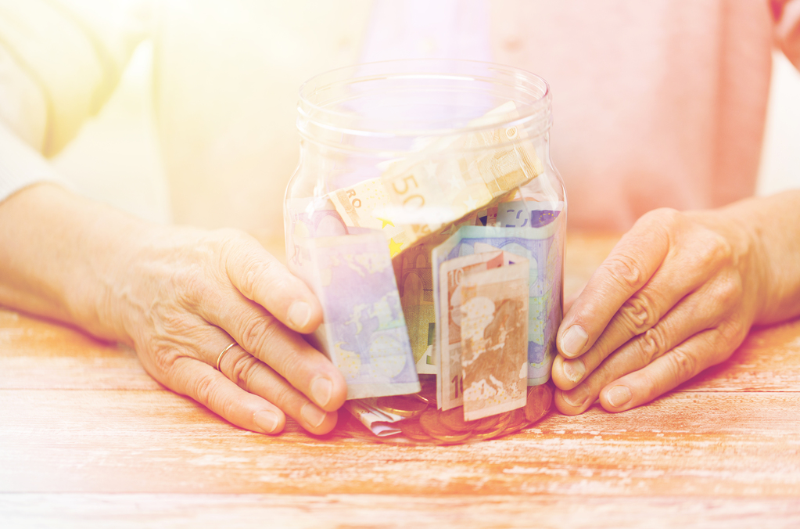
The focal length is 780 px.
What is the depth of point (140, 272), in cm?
43.6
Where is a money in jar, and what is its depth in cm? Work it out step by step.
Position in the image: (431, 239)
Endpoints: (412, 62), (450, 437)
Size in pixels = sqrt((450 - 412)**2 + (437 - 62)**2) = 377 px
True size ~ 16.4 cm
Depth = focal length * true size / size in pixels = 780 * 16.4 / 377 = 33.9 cm
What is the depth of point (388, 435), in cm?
35.7
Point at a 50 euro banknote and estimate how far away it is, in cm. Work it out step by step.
Position in the image: (440, 182)
Endpoints: (346, 222), (531, 144)
Size in pixels = sqrt((531 - 346)**2 + (222 - 144)**2) = 201 px
True size ~ 8.5 cm
Depth = focal length * true size / size in pixels = 780 * 8.5 / 201 = 33.0 cm
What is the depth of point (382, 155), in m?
0.34
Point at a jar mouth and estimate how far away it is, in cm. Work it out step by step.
Position in the image: (419, 102)
Endpoints: (299, 109), (549, 95)
Size in pixels = sqrt((549 - 299)**2 + (109 - 95)**2) = 250 px
True size ~ 13.2 cm
Depth = focal length * true size / size in pixels = 780 * 13.2 / 250 = 41.2 cm
